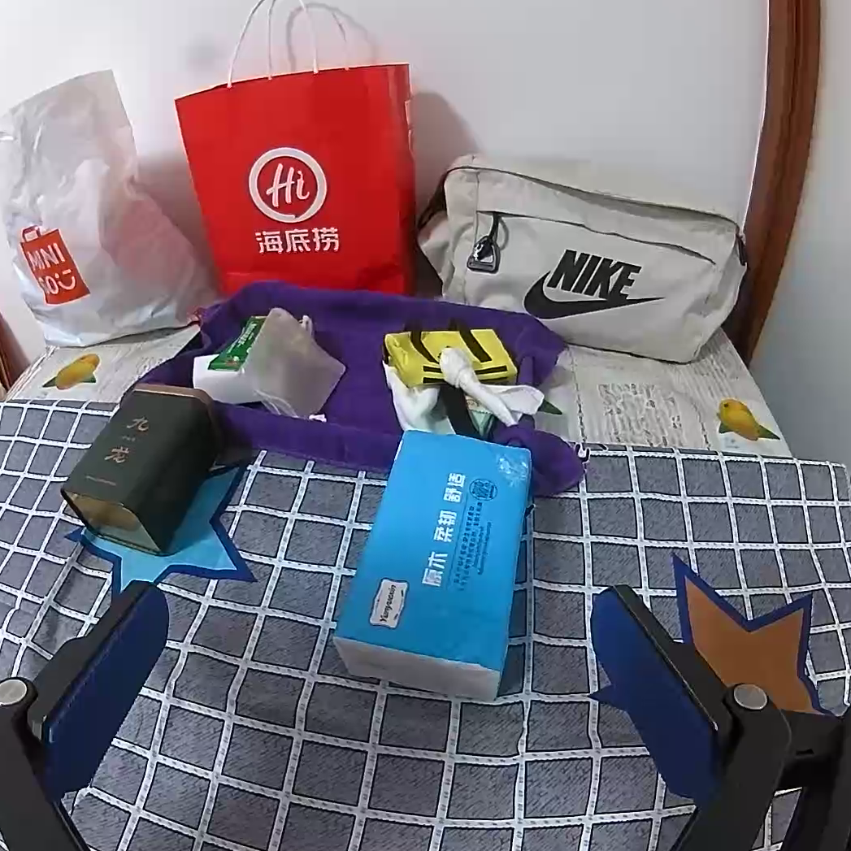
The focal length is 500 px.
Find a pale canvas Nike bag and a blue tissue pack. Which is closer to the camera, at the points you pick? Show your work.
Pale canvas Nike bag: pixel (615, 262), depth ≈ 43.6 cm
Blue tissue pack: pixel (426, 614), depth ≈ 24.3 cm
Compare the depths: 24.3 < 43.6
Closer to the camera: blue tissue pack
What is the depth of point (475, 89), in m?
0.474
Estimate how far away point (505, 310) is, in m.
0.490
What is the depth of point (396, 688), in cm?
26.6
